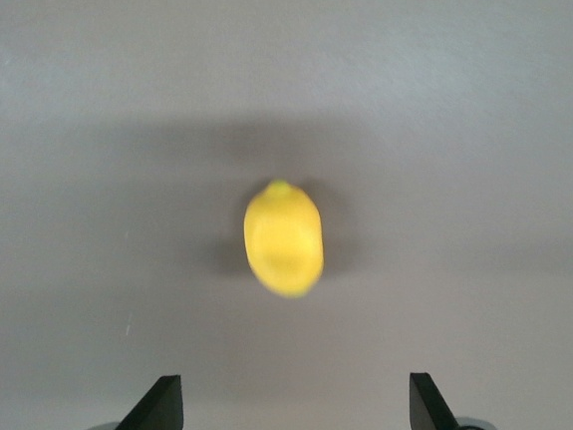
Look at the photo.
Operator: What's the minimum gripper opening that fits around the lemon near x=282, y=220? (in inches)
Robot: 2.3 inches
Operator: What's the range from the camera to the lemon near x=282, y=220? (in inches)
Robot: 11.1 inches
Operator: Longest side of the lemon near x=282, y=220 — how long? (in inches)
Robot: 3.7 inches
